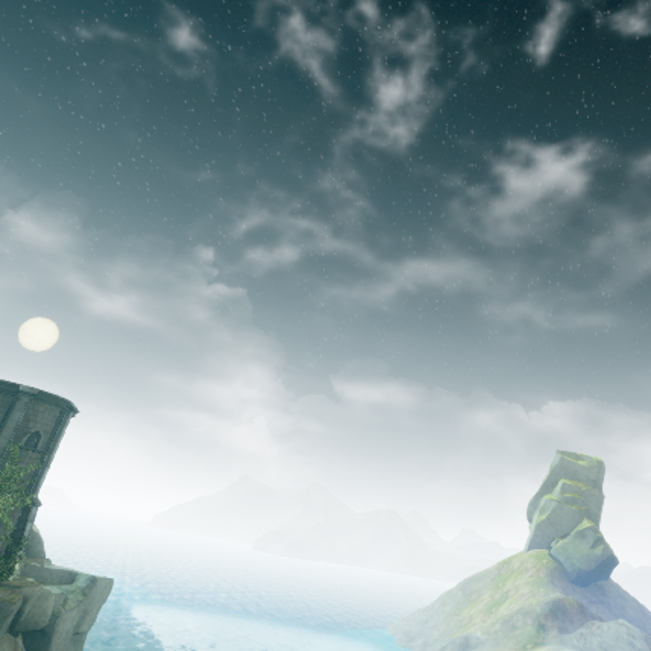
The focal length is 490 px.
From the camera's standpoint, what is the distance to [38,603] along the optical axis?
29.4 metres

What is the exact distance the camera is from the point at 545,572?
188 feet

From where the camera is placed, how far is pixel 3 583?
2886 cm

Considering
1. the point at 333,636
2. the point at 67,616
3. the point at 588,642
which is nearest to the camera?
the point at 67,616

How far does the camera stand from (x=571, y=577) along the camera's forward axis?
186 feet

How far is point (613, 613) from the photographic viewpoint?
178 ft

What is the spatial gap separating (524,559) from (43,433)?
56253 mm

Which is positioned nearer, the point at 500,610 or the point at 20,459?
the point at 20,459

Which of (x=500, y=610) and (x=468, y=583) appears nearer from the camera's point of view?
(x=500, y=610)

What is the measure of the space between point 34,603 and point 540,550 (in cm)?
5639

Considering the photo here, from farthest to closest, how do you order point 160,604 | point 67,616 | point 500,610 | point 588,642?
point 160,604
point 500,610
point 588,642
point 67,616

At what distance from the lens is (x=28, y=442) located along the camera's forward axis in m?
34.9

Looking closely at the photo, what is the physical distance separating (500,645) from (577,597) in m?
19.8

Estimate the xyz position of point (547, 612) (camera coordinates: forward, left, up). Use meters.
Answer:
(43.53, -20.03, -25.24)

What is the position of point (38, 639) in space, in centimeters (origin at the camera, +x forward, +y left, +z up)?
(3071, 1586, -1758)

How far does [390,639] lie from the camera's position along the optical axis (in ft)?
211

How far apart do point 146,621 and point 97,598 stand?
52194 millimetres

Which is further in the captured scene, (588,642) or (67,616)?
(588,642)

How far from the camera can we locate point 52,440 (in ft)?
105

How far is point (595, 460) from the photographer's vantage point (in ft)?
220

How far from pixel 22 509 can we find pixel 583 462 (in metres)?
66.5

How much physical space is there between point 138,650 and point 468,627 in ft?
144

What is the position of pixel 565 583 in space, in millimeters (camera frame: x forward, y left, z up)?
(55909, -28002, -29400)
